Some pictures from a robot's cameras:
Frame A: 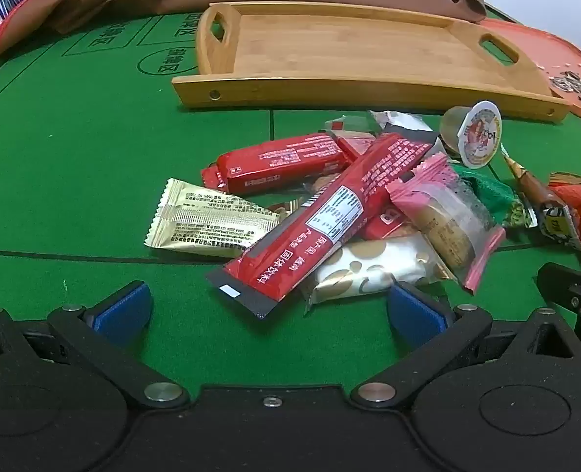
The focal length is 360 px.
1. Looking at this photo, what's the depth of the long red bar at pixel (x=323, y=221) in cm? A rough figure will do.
Approximately 16 centimetres
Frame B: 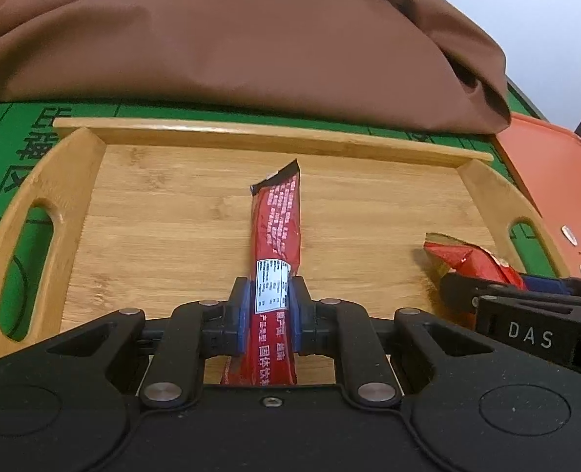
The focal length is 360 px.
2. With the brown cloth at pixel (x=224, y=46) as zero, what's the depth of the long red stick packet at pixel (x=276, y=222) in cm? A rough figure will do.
Approximately -10 centimetres
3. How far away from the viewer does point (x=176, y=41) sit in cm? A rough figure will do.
Approximately 27 centimetres
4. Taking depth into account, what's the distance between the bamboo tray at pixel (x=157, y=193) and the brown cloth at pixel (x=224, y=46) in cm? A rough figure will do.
Approximately 16 centimetres
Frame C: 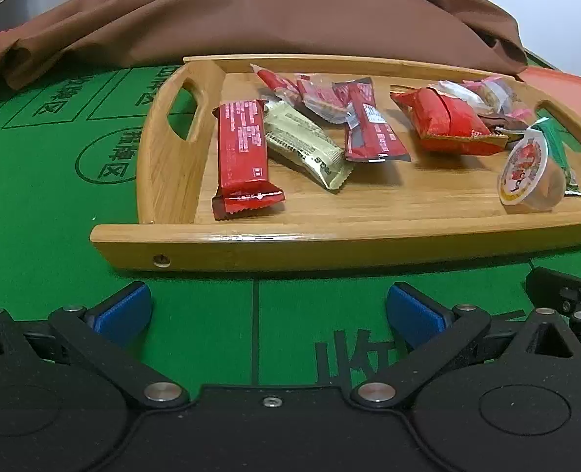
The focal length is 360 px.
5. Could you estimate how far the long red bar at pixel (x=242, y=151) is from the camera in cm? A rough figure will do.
Approximately 19 centimetres
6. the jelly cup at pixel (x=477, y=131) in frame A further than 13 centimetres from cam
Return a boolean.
True
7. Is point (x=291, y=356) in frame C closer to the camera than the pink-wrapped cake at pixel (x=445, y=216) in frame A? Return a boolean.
True
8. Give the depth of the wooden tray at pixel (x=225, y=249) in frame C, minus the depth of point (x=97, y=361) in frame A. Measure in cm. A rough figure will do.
9 centimetres
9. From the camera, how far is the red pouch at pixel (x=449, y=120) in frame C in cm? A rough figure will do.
Approximately 21 centimetres
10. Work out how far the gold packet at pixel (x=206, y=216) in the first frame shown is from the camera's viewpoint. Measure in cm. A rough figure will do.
Approximately 18 centimetres
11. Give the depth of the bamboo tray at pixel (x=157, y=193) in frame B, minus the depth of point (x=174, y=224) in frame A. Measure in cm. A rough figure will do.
5 centimetres
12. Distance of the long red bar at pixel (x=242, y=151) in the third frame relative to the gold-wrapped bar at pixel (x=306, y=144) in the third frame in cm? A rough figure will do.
Approximately 4 centimetres
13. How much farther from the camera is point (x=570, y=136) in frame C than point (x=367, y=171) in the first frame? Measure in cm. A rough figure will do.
8 centimetres
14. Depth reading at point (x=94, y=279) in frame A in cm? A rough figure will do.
Approximately 16 centimetres
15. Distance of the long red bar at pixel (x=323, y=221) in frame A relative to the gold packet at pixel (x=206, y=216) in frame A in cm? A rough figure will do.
Approximately 6 centimetres
